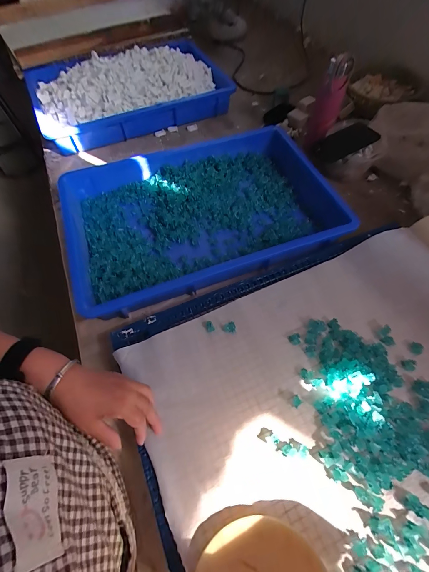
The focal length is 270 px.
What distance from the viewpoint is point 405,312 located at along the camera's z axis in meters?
0.458

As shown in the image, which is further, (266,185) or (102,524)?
(266,185)

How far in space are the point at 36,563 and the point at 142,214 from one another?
0.627 meters

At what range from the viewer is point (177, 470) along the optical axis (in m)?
0.360

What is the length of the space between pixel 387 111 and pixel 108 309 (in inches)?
33.01

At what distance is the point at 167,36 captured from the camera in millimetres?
1068

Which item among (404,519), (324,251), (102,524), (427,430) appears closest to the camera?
(102,524)

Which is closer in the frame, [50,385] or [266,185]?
[50,385]

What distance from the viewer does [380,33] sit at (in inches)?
33.40

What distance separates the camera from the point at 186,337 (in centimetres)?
45.2

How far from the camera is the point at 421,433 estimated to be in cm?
38.4

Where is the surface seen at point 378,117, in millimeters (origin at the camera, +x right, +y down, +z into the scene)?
(430, -442, 705)

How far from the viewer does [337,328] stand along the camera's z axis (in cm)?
45.5

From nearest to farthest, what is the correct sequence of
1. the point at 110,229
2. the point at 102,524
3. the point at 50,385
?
the point at 102,524 → the point at 50,385 → the point at 110,229

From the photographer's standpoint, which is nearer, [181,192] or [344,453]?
[344,453]

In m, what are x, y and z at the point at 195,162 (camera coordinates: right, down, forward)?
(-0.049, -0.319, 0.697)

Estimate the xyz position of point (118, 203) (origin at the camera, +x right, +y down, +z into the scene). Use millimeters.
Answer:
(-244, -210, 683)

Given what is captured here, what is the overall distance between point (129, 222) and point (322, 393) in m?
0.554

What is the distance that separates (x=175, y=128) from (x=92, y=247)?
529 mm

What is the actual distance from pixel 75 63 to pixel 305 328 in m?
1.237

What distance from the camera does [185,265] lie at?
23.23 inches

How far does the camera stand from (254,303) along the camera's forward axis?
477 millimetres

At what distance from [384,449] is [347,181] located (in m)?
0.611
